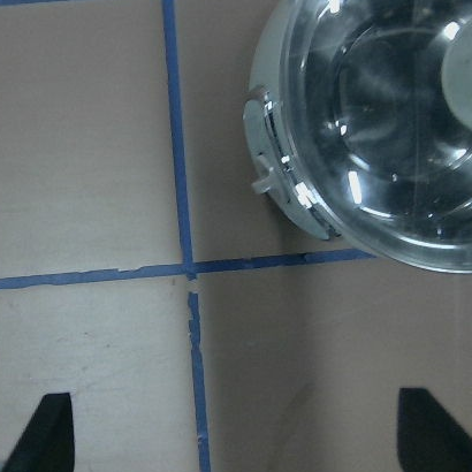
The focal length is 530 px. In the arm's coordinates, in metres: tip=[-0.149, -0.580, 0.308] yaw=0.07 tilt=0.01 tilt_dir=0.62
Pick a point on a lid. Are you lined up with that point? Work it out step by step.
Lid: at (418, 53)
Going straight down, the gripper lands at: (200, 243)
Error right in the image ≈ 0.163 m
Error up in the image ≈ 0.150 m
Image right, in the arm's axes = (cos(yaw), sin(yaw)) = (cos(0.07), sin(0.07)) = (0.998, 0.070)
Image up, in the arm's axes = (-sin(yaw), cos(yaw)) = (-0.070, 0.998)
Move = error right · image right + error up · image up = 0.163 · (0.998, 0.070) + 0.150 · (-0.070, 0.998) = (0.152, 0.161) m
Goal = tip + move = (-0.149, -0.580) + (0.152, 0.161) = (0.003, -0.419) m
Length of the move = √(0.152² + 0.161²) = 0.221 m
Lined up (within 0.02 m)? 0.221 ≥ 0.02, so no
